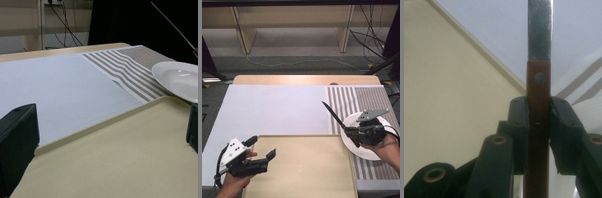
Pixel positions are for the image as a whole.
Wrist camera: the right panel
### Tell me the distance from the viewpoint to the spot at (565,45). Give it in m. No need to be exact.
0.27

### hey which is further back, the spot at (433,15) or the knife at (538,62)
spot at (433,15)

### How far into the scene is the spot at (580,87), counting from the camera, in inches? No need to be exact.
9

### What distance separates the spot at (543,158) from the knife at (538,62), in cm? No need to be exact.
5

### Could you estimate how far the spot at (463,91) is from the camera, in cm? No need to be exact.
25

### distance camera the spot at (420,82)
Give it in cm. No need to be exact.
26

